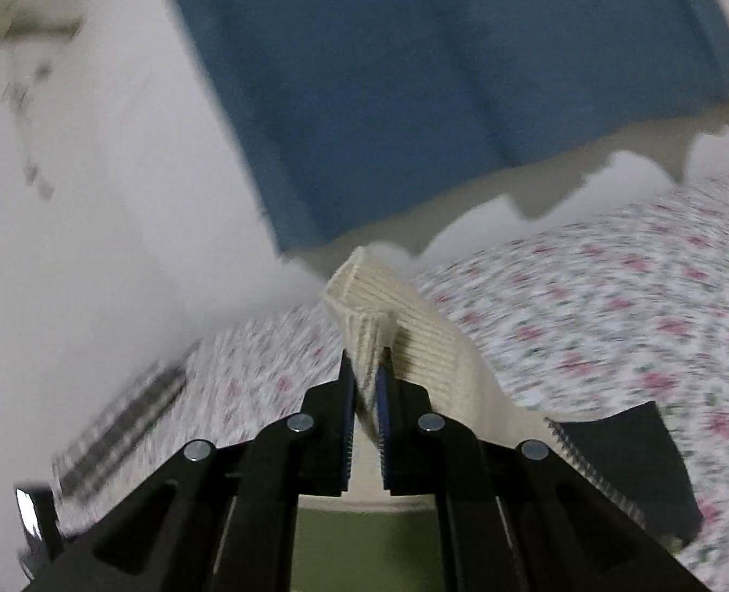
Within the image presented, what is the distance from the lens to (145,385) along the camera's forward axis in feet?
2.430

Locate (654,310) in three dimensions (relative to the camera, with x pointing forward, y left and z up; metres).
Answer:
(0.302, -0.364, -0.026)

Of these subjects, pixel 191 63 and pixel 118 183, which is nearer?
pixel 191 63

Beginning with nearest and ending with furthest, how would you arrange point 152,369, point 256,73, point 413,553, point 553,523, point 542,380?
point 553,523, point 413,553, point 542,380, point 256,73, point 152,369

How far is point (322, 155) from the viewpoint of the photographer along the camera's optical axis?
641 mm

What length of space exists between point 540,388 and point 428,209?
20.51 inches

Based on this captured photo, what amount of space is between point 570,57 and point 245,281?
1047 mm

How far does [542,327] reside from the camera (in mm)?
409

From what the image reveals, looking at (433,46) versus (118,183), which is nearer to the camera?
(433,46)

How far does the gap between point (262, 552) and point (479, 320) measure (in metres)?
0.492

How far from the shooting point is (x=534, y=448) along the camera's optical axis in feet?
0.227

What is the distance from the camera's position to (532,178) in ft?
2.116

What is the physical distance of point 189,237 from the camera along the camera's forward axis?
0.985 m

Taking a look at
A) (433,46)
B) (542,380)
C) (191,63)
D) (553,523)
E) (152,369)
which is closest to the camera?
(553,523)

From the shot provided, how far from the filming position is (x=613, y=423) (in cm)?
23.4

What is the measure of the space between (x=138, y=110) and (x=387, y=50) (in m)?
0.862

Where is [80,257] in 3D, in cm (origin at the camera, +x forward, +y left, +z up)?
(86.3, 100.8, 11.6)

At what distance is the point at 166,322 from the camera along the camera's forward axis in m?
1.127

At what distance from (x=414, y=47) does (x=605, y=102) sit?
40.5 centimetres

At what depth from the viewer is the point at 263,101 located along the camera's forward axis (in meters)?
0.600

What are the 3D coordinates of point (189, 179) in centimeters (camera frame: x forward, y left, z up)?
(87.9, 54.0, 35.0)

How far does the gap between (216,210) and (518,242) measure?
32.23 inches

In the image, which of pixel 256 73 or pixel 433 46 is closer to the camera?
pixel 433 46
